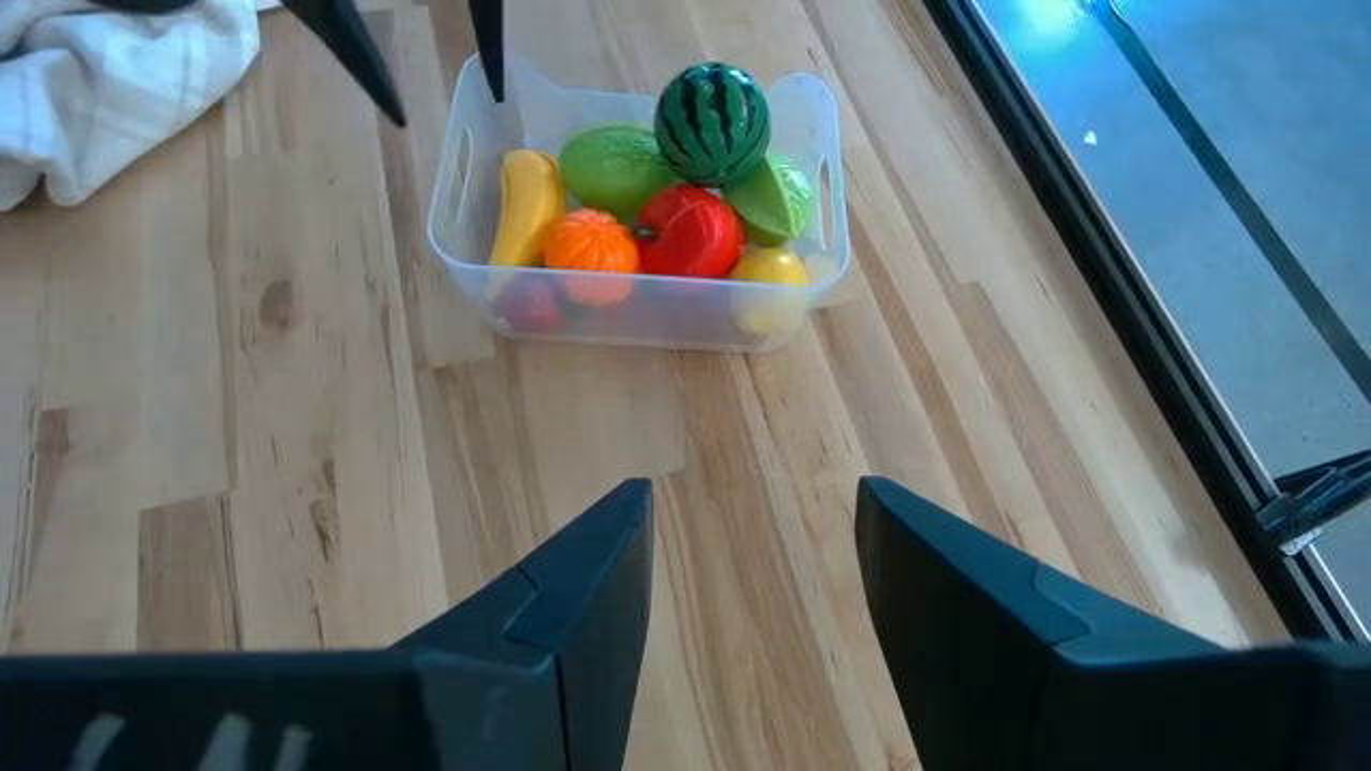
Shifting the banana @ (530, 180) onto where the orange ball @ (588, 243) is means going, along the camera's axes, 3.5 cm to the right, 3.9 cm down and 1.9 cm back.
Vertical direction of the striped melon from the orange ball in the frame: up
